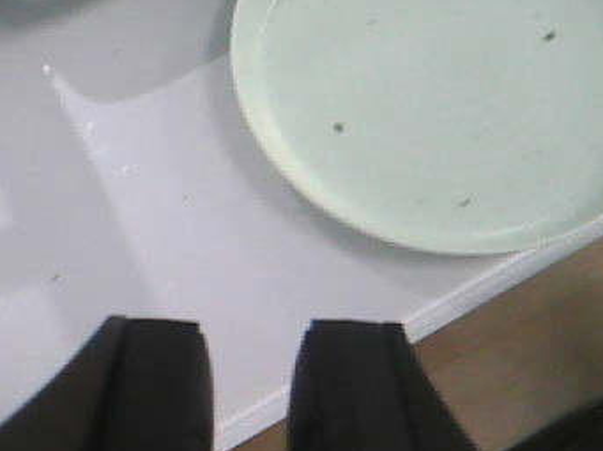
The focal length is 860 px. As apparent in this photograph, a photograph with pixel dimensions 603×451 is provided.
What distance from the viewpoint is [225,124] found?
14.74 inches

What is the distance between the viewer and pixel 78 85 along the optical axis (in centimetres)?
38.2

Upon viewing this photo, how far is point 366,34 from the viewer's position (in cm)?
37.7

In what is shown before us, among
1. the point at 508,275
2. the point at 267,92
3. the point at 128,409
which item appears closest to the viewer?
the point at 128,409

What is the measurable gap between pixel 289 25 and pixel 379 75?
0.046 meters

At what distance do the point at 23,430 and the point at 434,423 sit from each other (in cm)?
4.2

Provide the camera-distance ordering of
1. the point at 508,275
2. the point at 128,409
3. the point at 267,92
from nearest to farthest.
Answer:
the point at 128,409
the point at 508,275
the point at 267,92

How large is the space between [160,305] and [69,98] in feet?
0.341

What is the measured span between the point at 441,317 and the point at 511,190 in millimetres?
59

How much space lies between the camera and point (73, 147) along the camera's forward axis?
37.4 cm

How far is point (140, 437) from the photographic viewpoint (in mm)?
90

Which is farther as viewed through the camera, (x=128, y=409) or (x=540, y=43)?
(x=540, y=43)

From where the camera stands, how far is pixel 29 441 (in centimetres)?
8.3

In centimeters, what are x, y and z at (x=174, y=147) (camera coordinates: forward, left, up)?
(37.2, 5.5, 3.4)

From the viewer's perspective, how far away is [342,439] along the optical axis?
8.9 cm

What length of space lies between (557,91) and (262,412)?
17.9cm

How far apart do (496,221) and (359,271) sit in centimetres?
5.7

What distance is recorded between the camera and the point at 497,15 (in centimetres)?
37.8

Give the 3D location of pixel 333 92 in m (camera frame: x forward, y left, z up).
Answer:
(0.370, -0.014, 0.057)

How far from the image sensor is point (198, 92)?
37.9 cm

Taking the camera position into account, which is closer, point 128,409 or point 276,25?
point 128,409

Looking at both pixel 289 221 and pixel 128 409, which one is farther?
pixel 289 221

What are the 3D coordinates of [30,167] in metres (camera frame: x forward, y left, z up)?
(0.372, 0.118, 0.025)
